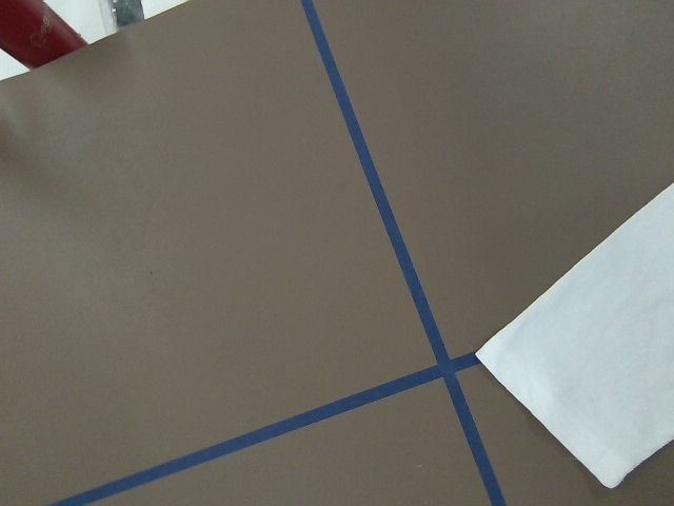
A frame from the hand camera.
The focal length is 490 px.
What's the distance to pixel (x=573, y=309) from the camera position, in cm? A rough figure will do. Approximately 37 centimetres
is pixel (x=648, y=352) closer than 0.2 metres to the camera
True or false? False
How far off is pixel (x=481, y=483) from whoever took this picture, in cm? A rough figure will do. Approximately 36 centimetres
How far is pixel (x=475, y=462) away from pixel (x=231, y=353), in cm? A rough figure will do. Approximately 20 centimetres
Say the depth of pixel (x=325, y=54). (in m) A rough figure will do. Approximately 0.44 metres
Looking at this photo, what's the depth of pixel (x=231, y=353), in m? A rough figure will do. Approximately 0.40 metres
